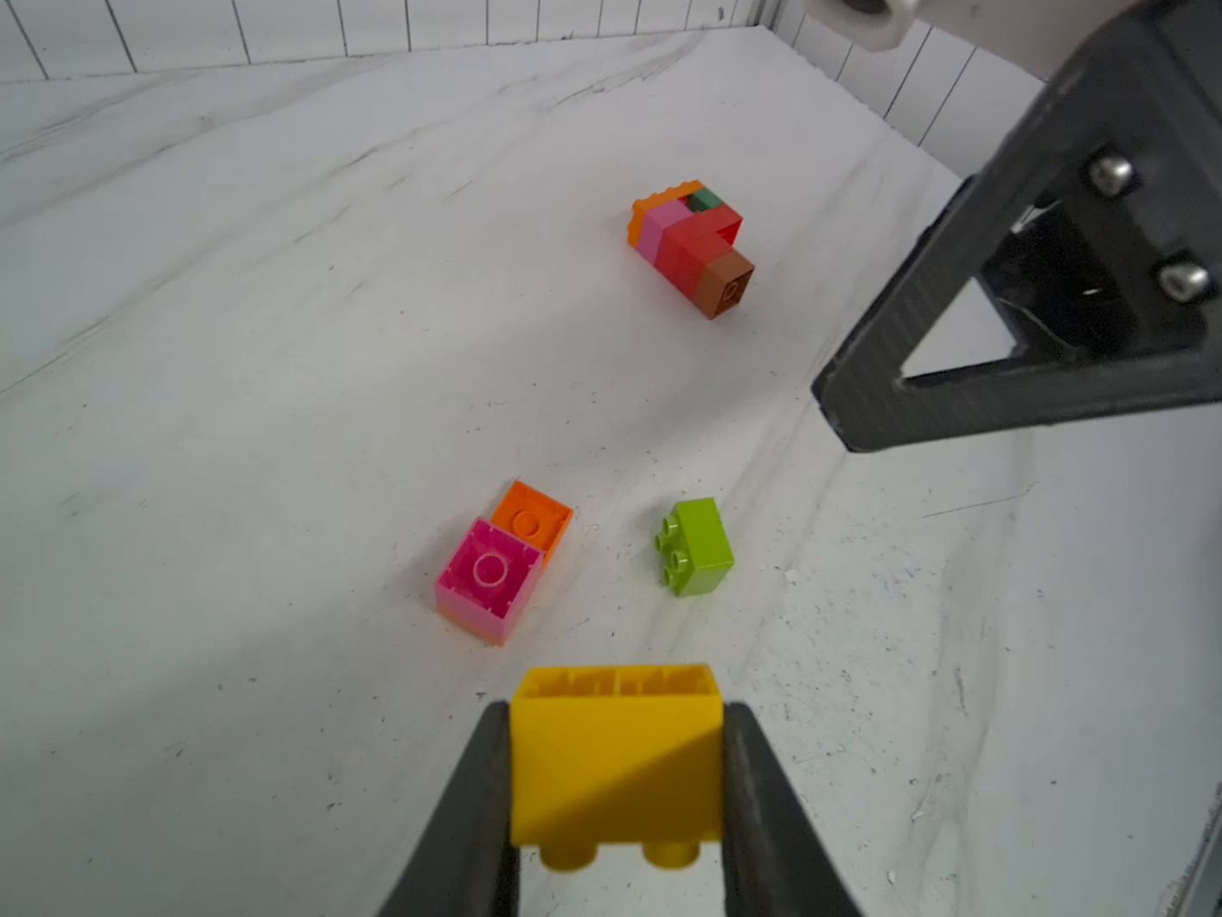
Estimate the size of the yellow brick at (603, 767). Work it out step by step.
Physical size ≈ 2.9 cm
Edge pixels: (512, 768), (722, 766)
Size in pixels = sqrt((722 - 512)^2 + (768 - 766)^2) = 210 px
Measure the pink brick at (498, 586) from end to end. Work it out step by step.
Physical size ≈ 3.4 cm
Edge pixels: (450, 560), (527, 602)
Size in pixels = sqrt((527 - 450)^2 + (602 - 560)^2) = 88 px
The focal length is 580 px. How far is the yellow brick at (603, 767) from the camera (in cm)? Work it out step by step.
Depth = focal length * physical size / size in pixels = 580 * 2.9 / 210 = 8.0 cm
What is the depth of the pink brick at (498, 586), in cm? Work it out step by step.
Depth = focal length * physical size / size in pixels = 580 * 3.4 / 88 = 22.4 cm
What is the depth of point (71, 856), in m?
0.179
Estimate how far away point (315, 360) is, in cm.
29.8
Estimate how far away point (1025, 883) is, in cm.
23.1
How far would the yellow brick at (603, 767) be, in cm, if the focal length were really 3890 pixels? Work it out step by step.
Depth = focal length * physical size / size in pixels = 3890 * 2.9 / 210 = 53.7 cm
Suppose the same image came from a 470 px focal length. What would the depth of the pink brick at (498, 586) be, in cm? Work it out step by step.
Depth = focal length * physical size / size in pixels = 470 * 3.4 / 88 = 18.2 cm
